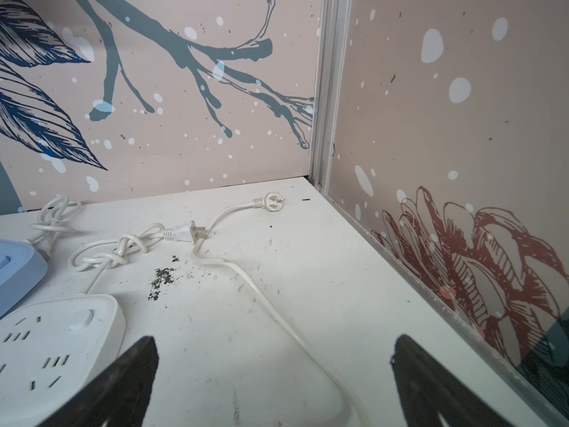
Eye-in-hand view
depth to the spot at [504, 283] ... 25.6 centimetres
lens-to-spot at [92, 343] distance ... 18.5 centimetres
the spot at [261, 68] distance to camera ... 44.5 centimetres
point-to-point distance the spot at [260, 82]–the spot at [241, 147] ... 12.4 centimetres
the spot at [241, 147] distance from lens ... 50.2 centimetres
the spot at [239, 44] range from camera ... 41.6 centimetres
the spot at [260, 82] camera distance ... 45.6 centimetres
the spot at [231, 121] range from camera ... 47.1 centimetres
